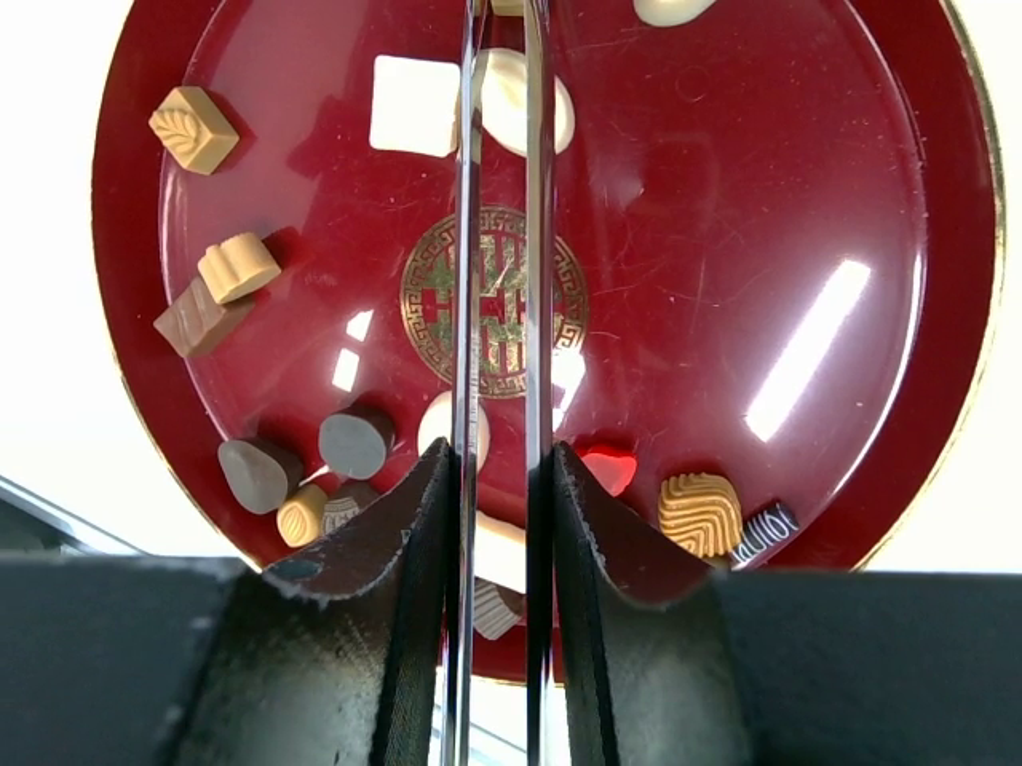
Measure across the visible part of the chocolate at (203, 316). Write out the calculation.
Real span ≈ 2.2 cm
Edge pixels: (181, 295), (225, 337)
Span in pixels = √((225 − 181)² + (337 − 295)²) = 61 px
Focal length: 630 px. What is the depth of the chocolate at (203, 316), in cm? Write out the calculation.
Distance from the camera = focal length × real span / span in pixels = 630 × 2.2 / 61 = 22.7 cm
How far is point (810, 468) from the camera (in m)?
0.22
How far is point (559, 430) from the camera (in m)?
0.23
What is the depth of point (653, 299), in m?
0.21
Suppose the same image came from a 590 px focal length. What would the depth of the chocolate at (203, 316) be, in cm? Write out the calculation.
Distance from the camera = focal length × real span / span in pixels = 590 × 2.2 / 61 = 21.3 cm
